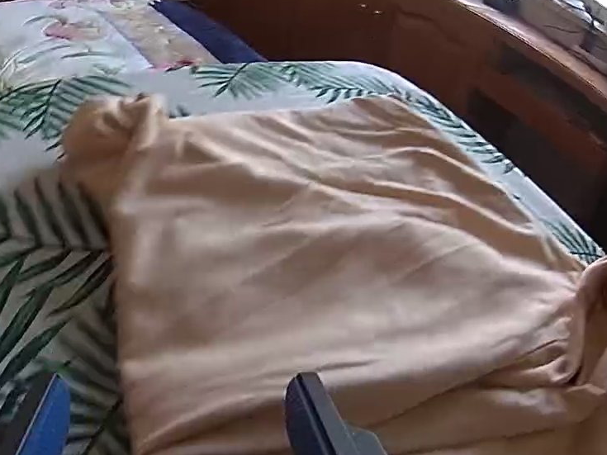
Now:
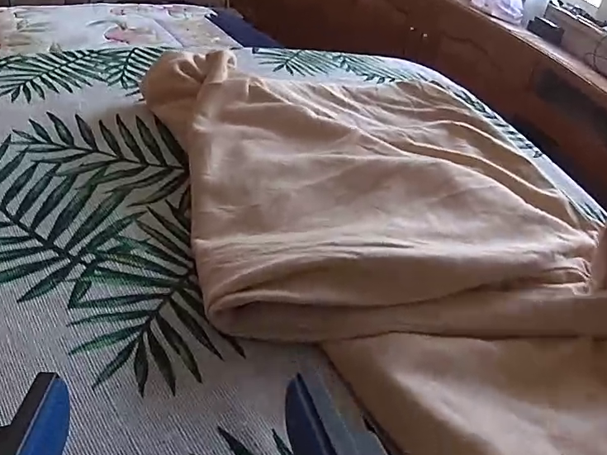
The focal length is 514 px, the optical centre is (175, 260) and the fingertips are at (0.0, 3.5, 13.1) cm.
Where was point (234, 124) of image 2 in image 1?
[165, 196]
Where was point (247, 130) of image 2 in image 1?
[180, 203]
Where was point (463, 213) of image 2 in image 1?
[432, 290]
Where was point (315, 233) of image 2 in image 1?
[259, 348]
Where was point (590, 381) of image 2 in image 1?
out of view
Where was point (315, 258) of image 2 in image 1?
[257, 400]
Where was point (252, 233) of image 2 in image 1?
[186, 348]
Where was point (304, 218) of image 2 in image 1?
[247, 319]
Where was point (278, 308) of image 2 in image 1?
out of view
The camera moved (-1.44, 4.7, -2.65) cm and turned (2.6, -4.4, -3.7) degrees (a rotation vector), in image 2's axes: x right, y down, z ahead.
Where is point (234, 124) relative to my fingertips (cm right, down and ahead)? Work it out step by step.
Same point in image 1: (165, 196)
Lens distortion: small
Corrected for the turn = (165, 196) rotated by (-2.6, 4.4, 3.7) degrees = (208, 220)
Shift in y = 220 - 124 = 96 px
Pixels from centre = 220 - 260 = -40 px
Depth = (focal length * move down - pixels from centre * move ahead) / shift = (514 * 4.7 - (-40) * (-2.65)) / 96 = (2415.8 - 106) / 96 = 2309.8 / 96 = 24.1 cm
Right of the camera: about 2.8 cm
Down from the camera: about -6.6 cm
From the fingertips = (right, down, depth) - fingertips = (2.8, -6.6, 24.1) - (0.0, 3.5, 13.1) = (2.8, -10.1, 11.0) cm
Between the fingers? no
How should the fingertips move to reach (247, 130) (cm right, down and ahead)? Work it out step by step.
Same point in image 1: (180, 203)
Lens distortion: small
Corrected for the turn = (180, 203) rotated by (-2.6, 4.4, 3.7) degrees = (222, 228)
Shift in y = 228 - 130 = 98 px
Pixels from centre = 228 - 260 = -32 px
Depth = (focal length * move down - pixels from centre * move ahead) / shift = (514 * 4.7 - (-32) * (-2.65)) / 98 = (2415.8 - 84.8) / 98 = 2331 / 98 = 23.8 cm
Right of the camera: about 3.4 cm
Down from the camera: about -6.3 cm
From the fingertips = (right, down, depth) - fingertips = (3.4, -6.3, 23.8) - (0.0, 3.5, 13.1) = (3.4, -9.8, 10.7) cm
Between the fingers? no
